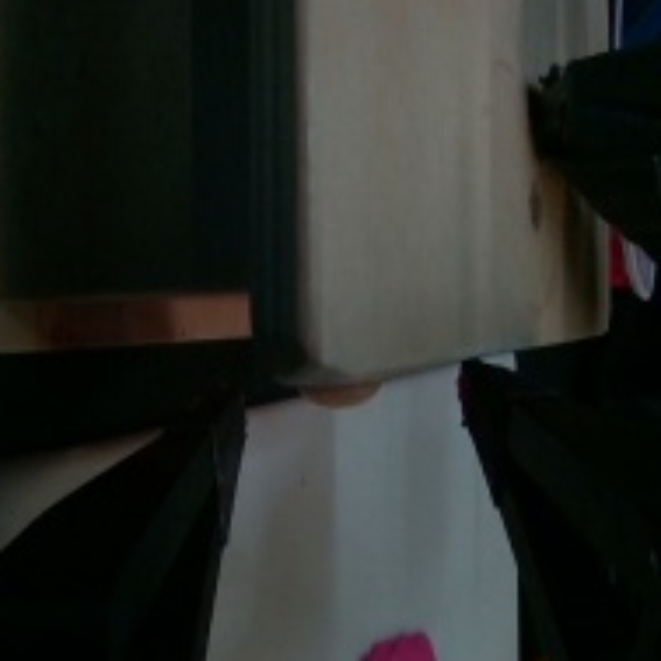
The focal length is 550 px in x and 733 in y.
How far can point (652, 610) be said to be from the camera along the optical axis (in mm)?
74

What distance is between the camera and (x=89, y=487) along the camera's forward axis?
93 millimetres

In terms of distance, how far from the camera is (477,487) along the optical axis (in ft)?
1.125

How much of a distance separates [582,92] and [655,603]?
0.084 m

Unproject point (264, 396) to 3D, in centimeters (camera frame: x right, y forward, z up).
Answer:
(-2.5, 20.6, -1.9)

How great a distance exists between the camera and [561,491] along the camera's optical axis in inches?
3.85

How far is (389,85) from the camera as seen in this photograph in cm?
7.5

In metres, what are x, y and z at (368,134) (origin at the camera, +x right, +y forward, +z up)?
(0.005, 0.071, 0.019)

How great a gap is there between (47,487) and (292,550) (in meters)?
0.096

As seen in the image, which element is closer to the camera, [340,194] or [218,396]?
[340,194]

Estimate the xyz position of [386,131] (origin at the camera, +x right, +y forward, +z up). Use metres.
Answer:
(0.008, 0.075, 0.021)

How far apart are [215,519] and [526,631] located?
1.206 feet

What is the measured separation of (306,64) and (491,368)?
0.087 m

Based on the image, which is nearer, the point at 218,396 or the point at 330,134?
the point at 330,134

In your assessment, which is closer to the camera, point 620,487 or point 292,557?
point 620,487

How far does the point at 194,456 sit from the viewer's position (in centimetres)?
10.5

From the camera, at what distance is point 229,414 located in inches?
5.08

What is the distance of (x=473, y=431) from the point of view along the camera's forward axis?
0.140m

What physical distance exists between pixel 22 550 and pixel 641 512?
88mm

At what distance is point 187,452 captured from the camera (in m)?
0.105

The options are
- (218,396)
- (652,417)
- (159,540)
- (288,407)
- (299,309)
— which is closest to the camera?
(299,309)

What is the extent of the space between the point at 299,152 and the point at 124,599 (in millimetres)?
50

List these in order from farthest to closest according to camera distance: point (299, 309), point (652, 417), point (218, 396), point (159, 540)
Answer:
point (652, 417) → point (218, 396) → point (159, 540) → point (299, 309)
